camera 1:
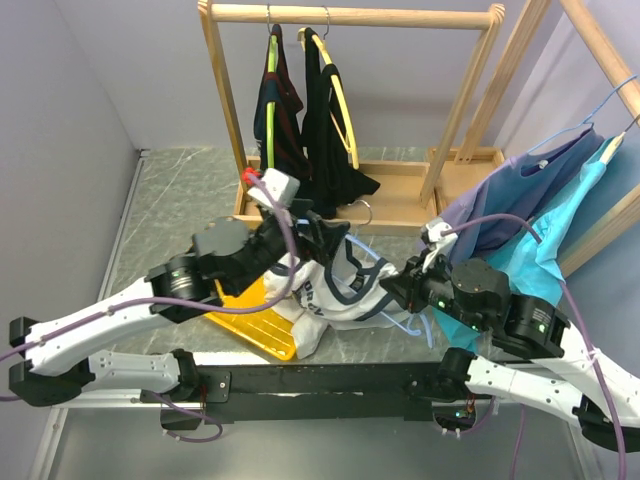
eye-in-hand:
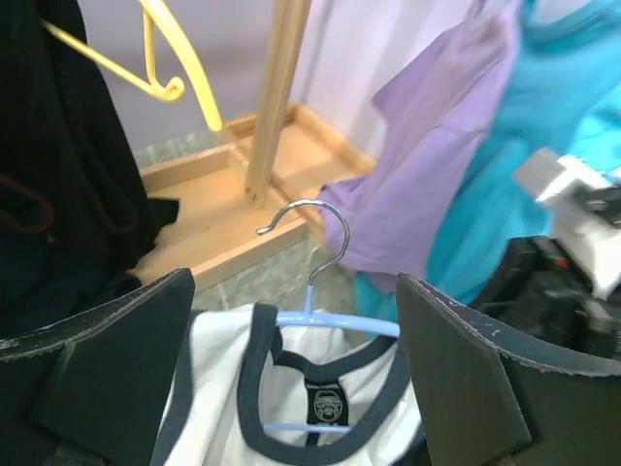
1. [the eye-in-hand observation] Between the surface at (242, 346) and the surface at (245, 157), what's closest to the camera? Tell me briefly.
The surface at (242, 346) is closer.
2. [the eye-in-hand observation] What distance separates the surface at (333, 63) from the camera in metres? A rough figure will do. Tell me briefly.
Looks like 0.81 m.
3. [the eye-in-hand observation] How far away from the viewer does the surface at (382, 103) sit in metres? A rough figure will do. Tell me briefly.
Approximately 0.75 m.
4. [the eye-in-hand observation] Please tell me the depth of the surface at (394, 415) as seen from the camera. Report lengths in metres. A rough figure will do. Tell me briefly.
Approximately 0.28 m.
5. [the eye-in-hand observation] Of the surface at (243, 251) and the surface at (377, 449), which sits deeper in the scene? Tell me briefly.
The surface at (243, 251), by depth.
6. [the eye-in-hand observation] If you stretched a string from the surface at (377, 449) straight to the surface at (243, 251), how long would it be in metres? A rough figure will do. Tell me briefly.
Somewhere around 0.37 m.
